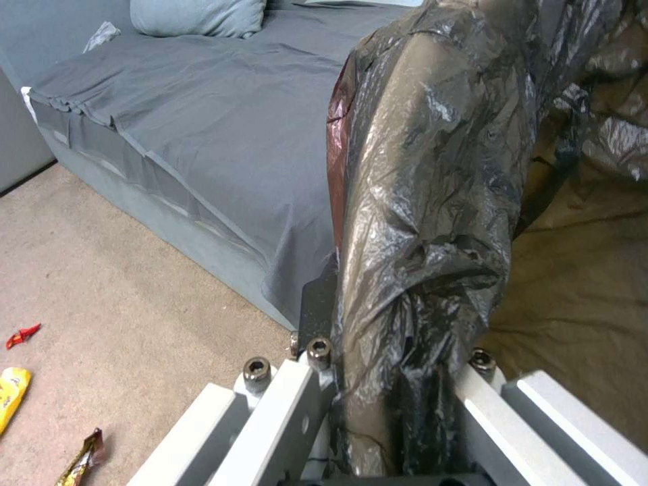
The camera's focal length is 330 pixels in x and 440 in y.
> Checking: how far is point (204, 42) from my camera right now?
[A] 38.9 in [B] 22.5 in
[A]
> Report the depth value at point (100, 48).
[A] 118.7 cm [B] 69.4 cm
[A]
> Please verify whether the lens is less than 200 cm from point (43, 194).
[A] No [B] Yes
[B]
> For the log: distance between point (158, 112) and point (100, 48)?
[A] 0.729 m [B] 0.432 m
[A]
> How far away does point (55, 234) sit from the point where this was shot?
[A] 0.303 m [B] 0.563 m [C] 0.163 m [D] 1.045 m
[D]
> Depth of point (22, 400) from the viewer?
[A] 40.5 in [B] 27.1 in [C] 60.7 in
[B]
